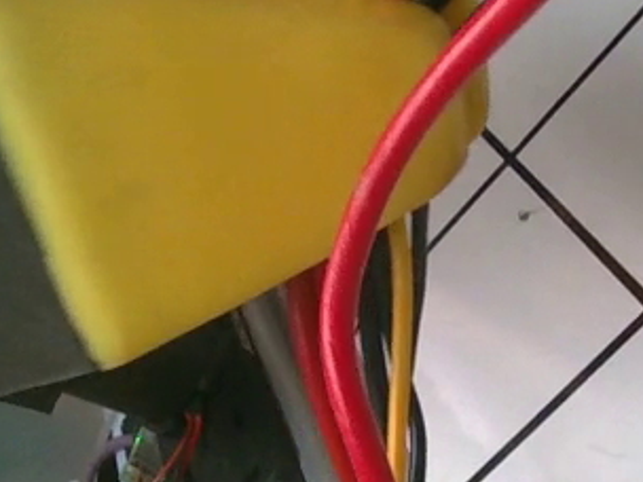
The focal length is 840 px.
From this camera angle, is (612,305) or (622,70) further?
(622,70)

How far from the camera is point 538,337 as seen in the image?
0.909 ft

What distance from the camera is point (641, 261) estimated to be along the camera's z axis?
25.9 centimetres

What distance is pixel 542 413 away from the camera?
26.2 centimetres

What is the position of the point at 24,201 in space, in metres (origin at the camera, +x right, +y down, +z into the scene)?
(-0.024, -0.003, 0.070)

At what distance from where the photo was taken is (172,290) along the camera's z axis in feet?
0.242

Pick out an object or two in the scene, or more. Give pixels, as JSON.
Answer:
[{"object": "red strand", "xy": [341, 354]}]

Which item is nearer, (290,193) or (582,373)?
(290,193)

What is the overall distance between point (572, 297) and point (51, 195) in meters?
0.232

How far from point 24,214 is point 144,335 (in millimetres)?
14

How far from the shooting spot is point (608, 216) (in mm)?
278

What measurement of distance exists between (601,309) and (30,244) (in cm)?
22.2

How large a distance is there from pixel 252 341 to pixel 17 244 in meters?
0.334

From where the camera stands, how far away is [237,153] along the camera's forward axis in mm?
70

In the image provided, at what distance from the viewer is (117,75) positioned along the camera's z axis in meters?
0.065

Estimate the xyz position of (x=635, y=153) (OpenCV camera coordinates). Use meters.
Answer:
(0.106, -0.030, 0.281)

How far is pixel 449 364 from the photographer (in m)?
0.303

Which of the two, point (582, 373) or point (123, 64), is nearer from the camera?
point (123, 64)
